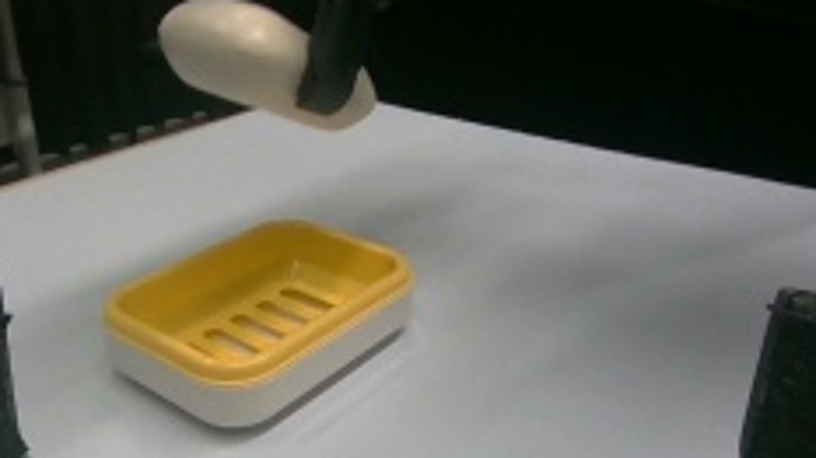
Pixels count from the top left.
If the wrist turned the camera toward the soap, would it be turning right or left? left
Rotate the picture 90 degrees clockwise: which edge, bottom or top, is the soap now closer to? top
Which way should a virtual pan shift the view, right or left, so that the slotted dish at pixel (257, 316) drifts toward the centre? left
